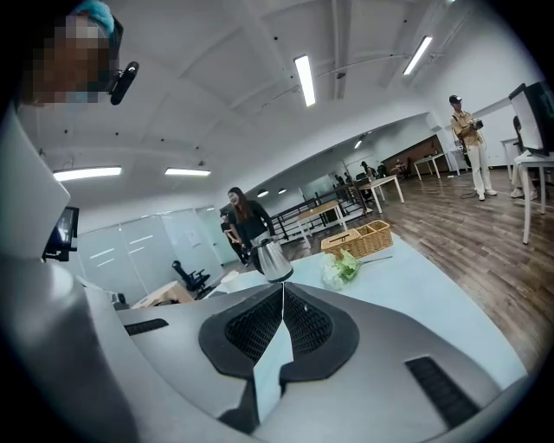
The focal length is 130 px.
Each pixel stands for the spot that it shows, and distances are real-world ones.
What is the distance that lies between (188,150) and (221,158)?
115.2 cm

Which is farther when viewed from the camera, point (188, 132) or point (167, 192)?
point (167, 192)

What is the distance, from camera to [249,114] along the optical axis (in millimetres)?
2670

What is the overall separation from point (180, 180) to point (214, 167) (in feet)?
3.929

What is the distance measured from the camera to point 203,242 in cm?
359.8

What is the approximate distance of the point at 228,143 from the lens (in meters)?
3.317

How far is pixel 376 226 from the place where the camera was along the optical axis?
551 mm

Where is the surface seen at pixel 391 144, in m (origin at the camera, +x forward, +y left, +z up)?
(3.717, -4.161, 2.940)

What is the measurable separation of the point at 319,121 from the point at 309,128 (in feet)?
1.205

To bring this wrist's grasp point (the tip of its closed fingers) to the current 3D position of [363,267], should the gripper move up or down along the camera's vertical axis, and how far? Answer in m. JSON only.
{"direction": "down", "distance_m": 0.128}

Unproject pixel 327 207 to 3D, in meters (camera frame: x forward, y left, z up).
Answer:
(2.703, -0.949, 0.285)

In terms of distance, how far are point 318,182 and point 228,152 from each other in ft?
10.910

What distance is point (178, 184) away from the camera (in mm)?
3305

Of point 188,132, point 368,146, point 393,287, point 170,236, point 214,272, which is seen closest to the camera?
point 393,287

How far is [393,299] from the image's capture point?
24.4cm

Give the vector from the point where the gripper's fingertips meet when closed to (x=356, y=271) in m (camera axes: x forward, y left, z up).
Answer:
(0.296, -0.260, -0.123)

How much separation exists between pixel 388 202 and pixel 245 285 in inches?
157.47

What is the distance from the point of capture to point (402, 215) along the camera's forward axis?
2043 millimetres

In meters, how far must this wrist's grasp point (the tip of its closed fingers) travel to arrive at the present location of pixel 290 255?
2.982

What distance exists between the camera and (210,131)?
2661mm

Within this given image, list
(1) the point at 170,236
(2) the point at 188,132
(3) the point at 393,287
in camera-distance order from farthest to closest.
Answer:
(1) the point at 170,236
(2) the point at 188,132
(3) the point at 393,287

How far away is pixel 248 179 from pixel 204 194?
1.796 meters

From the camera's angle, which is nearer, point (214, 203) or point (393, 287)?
point (393, 287)

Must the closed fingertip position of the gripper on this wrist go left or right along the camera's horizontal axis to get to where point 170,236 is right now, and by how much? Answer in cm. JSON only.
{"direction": "left", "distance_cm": 289.4}

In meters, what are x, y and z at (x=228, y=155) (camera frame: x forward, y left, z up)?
(3.822, 1.792, 2.130)

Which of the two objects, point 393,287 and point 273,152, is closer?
point 393,287

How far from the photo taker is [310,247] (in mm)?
2878
